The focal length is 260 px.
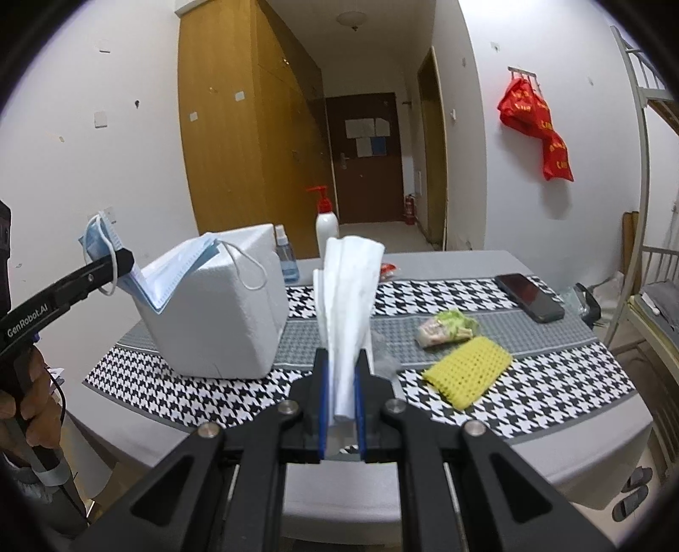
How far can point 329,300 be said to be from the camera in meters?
0.129

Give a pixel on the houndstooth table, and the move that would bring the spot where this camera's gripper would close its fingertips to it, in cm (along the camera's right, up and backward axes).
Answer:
(531,408), offset (21.5, -9.8, -8.3)

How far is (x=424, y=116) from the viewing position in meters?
2.237

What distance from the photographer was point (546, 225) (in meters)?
1.186

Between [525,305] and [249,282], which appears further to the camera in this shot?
[525,305]

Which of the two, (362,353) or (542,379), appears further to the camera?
(542,379)

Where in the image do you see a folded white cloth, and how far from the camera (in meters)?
(348, 289), 0.130 meters

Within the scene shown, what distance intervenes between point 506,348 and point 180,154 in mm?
1934

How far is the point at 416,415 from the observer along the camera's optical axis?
73 mm

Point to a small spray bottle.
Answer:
(287, 263)

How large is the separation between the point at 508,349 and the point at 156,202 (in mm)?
1699

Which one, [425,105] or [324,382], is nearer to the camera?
[324,382]

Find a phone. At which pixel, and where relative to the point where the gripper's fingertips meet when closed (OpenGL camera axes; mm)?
(531, 297), offset (349, 20, -254)

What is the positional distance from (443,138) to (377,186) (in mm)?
1561

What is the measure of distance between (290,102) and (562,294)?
8.467 ft

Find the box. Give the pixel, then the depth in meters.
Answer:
(221, 314), 0.269 meters

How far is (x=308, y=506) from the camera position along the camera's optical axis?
0.548ft

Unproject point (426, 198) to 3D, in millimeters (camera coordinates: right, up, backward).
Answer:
(1007, 1063, -2797)

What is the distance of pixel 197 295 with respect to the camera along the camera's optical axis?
0.847 ft

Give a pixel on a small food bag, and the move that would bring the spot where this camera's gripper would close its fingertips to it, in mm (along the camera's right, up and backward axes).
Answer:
(446, 327), offset (141, -15, -196)

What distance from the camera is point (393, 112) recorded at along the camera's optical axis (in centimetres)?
313.2

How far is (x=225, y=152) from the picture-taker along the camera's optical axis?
1347 millimetres

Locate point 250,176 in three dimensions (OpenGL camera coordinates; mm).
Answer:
(-544, 686, -1410)
